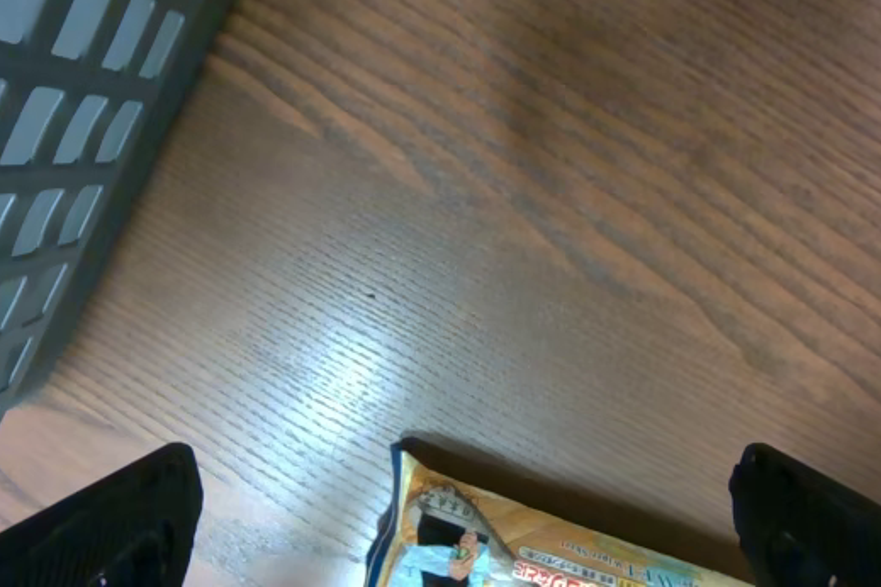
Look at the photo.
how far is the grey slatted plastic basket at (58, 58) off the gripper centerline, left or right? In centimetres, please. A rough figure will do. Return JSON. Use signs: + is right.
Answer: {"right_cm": -11}
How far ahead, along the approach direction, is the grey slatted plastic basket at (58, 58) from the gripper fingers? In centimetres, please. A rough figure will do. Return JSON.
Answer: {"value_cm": 10}
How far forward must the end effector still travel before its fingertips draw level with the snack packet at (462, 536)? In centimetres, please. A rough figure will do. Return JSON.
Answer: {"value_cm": 10}
